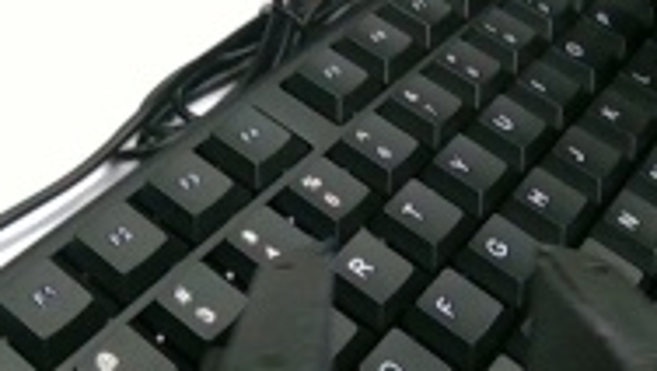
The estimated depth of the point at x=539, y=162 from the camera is 185 millimetres.
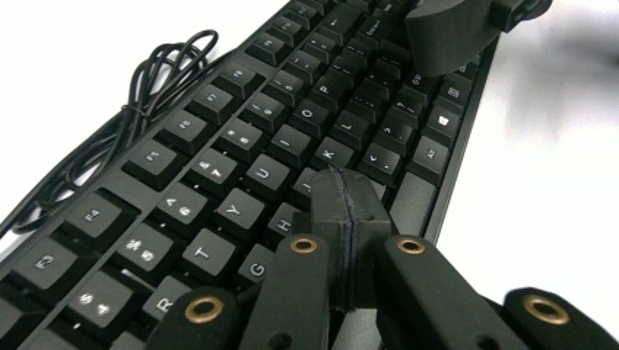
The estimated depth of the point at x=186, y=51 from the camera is 178 millimetres.
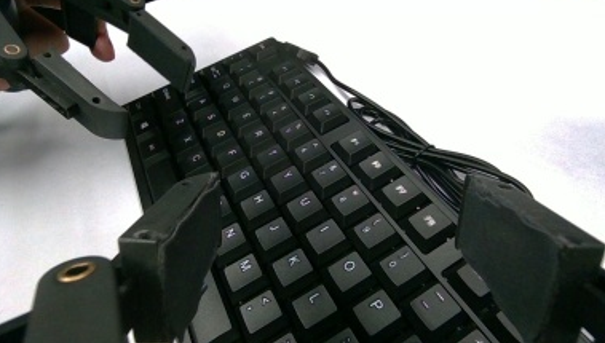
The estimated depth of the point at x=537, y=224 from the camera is 69 millimetres.
